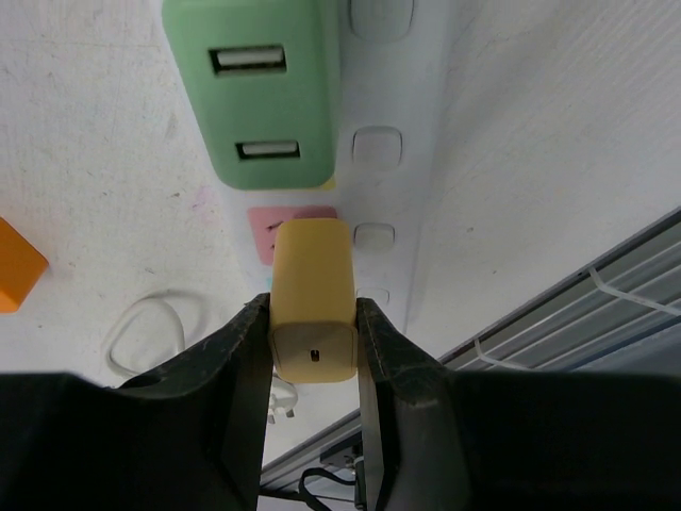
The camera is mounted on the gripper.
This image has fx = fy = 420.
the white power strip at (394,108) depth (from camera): 12.4 cm
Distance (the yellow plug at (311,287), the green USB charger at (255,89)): 7.2 cm
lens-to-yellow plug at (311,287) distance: 13.2 cm
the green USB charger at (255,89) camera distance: 7.1 cm
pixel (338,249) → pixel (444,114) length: 6.6 cm
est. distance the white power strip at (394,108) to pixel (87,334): 28.5 cm
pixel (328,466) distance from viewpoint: 50.8 cm
